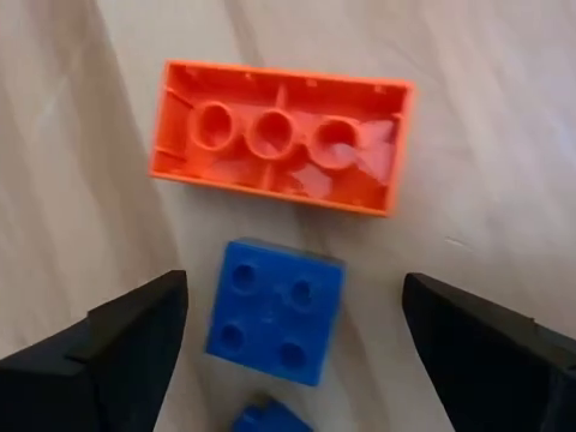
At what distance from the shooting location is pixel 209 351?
0.105 metres

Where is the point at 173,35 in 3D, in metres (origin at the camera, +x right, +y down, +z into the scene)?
(-0.038, -0.060, 0.127)

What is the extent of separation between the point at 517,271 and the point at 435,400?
4.2cm

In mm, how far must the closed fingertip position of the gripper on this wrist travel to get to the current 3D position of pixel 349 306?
17

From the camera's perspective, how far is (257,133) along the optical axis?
10.1cm

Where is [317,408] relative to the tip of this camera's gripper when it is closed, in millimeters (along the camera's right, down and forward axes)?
(4, 39, 8)

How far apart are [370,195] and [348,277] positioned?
30 mm

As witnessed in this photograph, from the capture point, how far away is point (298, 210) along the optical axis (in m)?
0.119

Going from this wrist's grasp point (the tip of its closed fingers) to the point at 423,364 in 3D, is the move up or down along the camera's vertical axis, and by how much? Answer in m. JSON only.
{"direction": "down", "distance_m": 0.019}

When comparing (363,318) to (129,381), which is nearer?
(129,381)

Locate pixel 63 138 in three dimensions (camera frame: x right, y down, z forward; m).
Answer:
(-0.081, -0.028, 0.135)

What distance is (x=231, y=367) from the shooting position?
0.123m

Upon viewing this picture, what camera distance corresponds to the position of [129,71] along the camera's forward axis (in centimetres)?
13.0

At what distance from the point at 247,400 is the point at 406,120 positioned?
94 millimetres

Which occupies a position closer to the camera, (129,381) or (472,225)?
(129,381)

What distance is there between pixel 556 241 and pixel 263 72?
0.289ft

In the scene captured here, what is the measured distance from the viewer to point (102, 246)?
0.132 m

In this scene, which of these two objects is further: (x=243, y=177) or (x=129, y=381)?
(x=243, y=177)

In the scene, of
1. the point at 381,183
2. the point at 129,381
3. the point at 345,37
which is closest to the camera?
the point at 129,381

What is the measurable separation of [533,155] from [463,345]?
5.7 cm

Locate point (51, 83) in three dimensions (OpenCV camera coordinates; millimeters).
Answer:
(-86, -48, 136)

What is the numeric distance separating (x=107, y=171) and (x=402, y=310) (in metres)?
0.106

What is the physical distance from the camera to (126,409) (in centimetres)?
6.8

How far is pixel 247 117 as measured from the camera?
0.104 m

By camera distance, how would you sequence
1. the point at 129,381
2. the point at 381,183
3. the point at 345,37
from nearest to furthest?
the point at 129,381 → the point at 381,183 → the point at 345,37

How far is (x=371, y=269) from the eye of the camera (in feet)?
0.377

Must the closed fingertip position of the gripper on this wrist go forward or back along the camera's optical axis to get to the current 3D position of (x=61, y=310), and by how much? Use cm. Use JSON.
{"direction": "forward", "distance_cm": 2.6}
